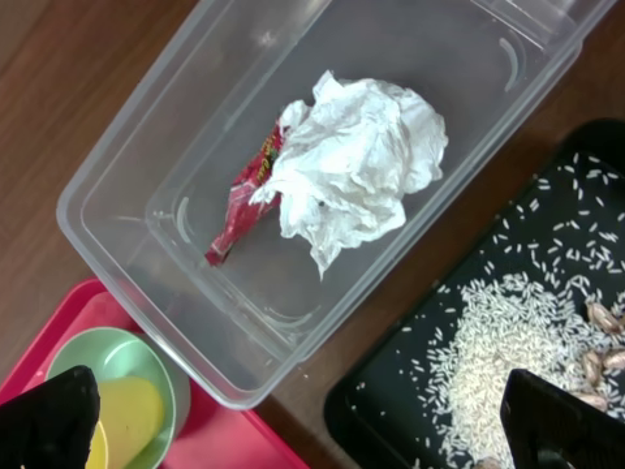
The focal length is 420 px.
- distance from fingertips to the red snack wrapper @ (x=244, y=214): 24.3 cm
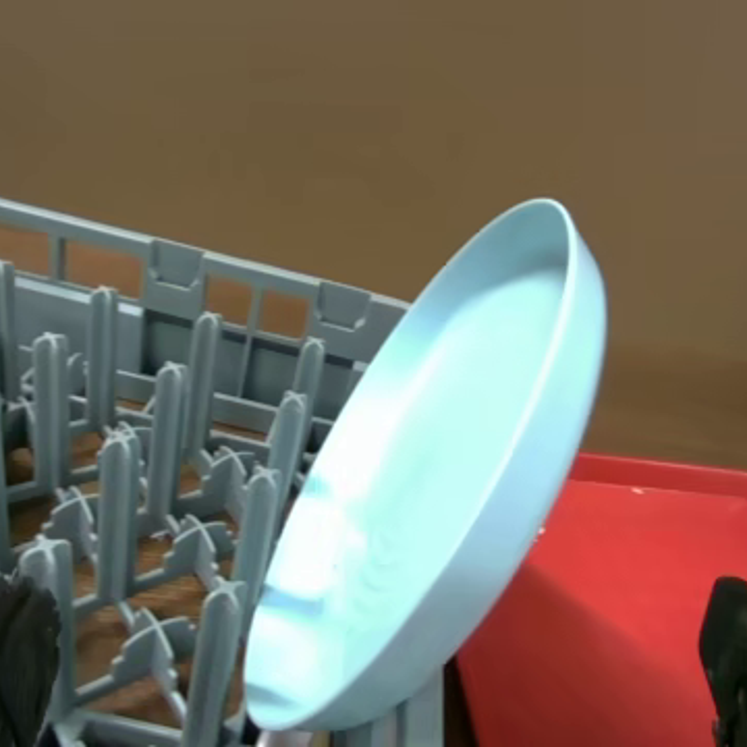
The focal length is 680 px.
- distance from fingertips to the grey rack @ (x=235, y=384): 34.2 cm
